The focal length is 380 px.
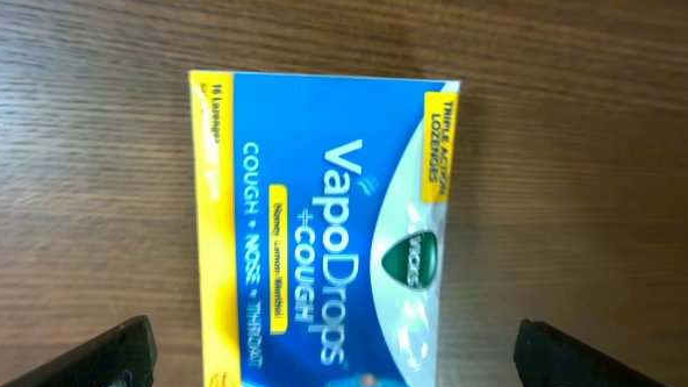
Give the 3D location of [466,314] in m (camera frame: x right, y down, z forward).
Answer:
(0.054, 0.053, 0.164)

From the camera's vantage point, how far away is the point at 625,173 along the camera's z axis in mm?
162

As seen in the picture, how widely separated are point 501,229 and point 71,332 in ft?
0.579

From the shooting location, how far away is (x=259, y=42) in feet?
0.440

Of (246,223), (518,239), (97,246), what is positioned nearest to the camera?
(246,223)

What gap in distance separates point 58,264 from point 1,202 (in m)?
0.028

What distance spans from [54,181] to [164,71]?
0.184 feet

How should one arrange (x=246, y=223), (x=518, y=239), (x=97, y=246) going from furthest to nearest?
(x=518, y=239)
(x=97, y=246)
(x=246, y=223)

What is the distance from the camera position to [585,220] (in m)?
0.163

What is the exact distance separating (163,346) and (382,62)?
0.460ft

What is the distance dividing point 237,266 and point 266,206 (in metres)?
0.021

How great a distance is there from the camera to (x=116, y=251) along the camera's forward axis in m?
0.140

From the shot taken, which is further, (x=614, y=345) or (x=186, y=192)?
(x=614, y=345)

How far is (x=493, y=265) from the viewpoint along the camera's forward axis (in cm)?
16.1

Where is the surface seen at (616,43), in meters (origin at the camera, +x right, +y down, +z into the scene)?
(0.110, -0.060, 0.151)

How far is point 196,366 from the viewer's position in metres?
0.152

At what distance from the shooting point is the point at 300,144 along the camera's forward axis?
11.3 cm

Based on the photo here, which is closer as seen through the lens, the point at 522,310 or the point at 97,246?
the point at 97,246

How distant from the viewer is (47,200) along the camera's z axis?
0.134m

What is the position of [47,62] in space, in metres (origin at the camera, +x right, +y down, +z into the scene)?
(-0.100, -0.044, 0.127)

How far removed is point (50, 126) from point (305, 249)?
0.100m

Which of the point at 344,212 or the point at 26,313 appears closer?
the point at 344,212

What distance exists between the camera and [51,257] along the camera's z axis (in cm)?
13.8
